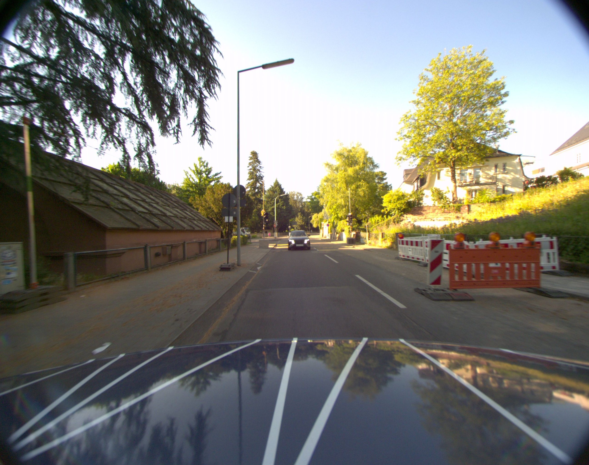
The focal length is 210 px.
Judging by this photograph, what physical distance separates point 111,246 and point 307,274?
277 inches

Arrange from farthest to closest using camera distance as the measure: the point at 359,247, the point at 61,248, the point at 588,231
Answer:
the point at 359,247 > the point at 588,231 > the point at 61,248

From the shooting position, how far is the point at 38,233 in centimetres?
723

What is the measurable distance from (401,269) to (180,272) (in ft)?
30.1

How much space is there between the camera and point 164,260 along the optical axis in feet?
34.9

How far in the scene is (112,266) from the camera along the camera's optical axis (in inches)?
285

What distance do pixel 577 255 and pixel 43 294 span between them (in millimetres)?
15769

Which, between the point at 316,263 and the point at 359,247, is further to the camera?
the point at 359,247

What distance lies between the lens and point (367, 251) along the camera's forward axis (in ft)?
53.9

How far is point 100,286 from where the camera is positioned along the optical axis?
5594 mm

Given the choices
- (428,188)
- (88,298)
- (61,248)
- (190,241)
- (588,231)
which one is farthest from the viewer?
(428,188)

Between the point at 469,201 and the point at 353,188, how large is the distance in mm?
13422

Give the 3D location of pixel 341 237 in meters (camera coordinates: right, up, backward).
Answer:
(6.93, -0.38, -31.21)

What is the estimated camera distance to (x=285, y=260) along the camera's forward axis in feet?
40.7

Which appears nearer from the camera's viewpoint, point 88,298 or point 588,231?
point 88,298

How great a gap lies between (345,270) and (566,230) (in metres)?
8.15

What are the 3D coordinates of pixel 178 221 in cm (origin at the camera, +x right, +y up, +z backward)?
(-728, 80, -1285)

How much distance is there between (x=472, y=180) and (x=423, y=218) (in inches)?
419

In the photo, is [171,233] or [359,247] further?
[359,247]

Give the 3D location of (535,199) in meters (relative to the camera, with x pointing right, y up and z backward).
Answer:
(22.26, 3.27, -19.20)

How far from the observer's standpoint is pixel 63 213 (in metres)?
6.74

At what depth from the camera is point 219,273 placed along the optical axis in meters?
7.65

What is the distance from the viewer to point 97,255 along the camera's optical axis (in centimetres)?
680
